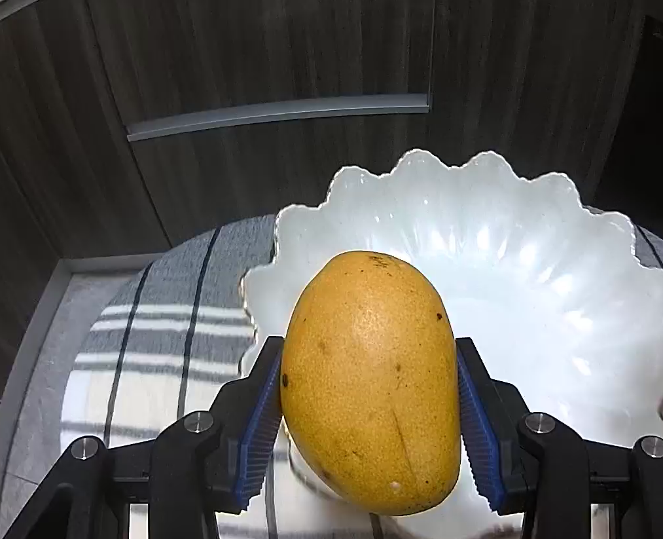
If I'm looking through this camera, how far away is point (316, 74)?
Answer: approx. 63.5 cm
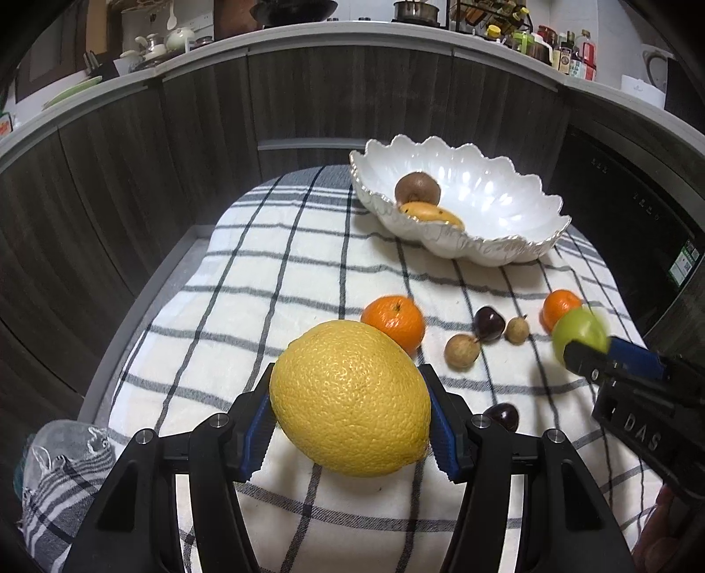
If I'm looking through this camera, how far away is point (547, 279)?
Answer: approx. 26.3 cm
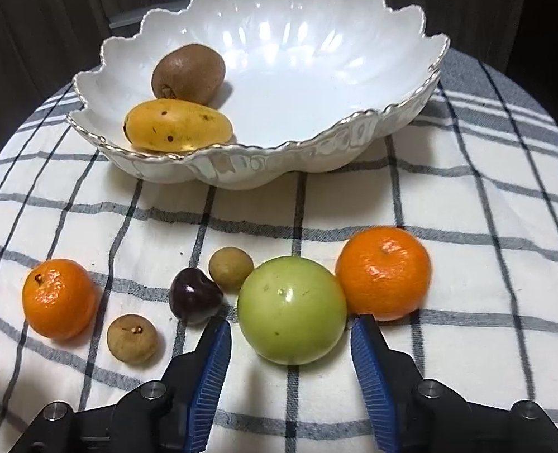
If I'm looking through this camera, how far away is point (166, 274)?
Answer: approx. 19.3 cm
